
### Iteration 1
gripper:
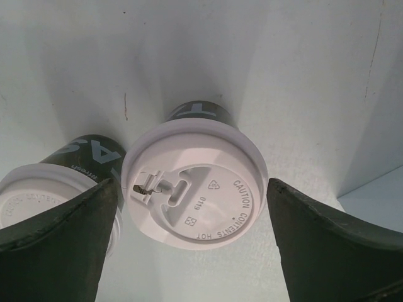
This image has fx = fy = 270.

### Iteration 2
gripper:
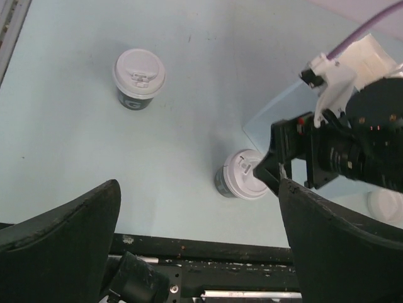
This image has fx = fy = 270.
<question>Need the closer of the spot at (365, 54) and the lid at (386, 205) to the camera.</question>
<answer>The spot at (365, 54)</answer>
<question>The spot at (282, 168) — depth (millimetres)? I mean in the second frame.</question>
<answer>Around 331 millimetres</answer>
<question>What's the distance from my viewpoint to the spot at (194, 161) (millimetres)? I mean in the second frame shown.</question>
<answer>Around 543 millimetres</answer>
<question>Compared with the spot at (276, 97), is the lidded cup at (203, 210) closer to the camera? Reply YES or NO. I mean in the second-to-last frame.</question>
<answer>YES</answer>
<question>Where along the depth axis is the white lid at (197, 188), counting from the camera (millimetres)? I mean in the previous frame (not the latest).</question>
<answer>Around 156 millimetres</answer>
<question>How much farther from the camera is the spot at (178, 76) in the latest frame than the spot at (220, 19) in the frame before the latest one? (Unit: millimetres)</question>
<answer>378 millimetres</answer>
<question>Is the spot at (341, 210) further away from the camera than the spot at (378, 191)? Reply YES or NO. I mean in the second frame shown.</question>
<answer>NO</answer>
